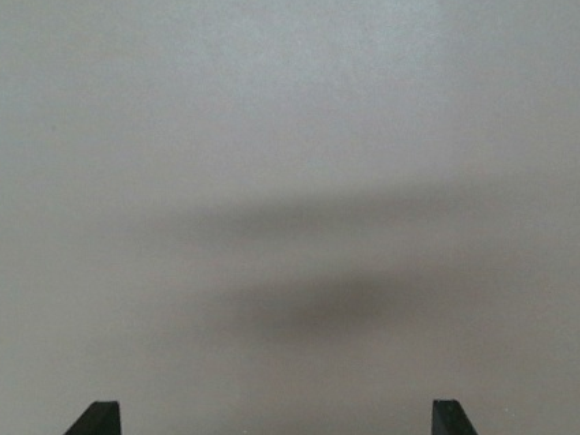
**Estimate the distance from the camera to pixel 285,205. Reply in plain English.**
The scene depth at pixel 285,205 is 44 cm.

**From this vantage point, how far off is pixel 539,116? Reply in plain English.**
In camera coordinates, pixel 539,116 has a depth of 41 cm.

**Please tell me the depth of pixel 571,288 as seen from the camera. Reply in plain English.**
Pixel 571,288 sits 43 cm from the camera.

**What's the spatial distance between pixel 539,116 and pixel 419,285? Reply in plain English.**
From pixel 539,116 to pixel 419,285 it is 17 cm.

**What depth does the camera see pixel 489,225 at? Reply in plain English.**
Pixel 489,225 appears at a camera distance of 43 cm.

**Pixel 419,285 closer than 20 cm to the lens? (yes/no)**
no

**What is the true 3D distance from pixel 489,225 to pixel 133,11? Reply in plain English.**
The distance from pixel 489,225 to pixel 133,11 is 33 cm.

